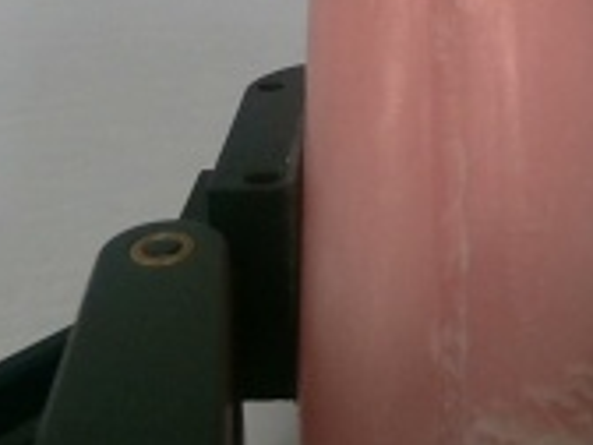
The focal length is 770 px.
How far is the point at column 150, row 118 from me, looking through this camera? 14.9 cm
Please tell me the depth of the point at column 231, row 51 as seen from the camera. 15.1 cm
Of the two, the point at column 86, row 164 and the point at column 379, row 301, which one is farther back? the point at column 86, row 164
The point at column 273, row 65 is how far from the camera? 15.0 cm
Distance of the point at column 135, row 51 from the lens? 15.1 cm
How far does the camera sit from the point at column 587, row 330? 6.8 cm
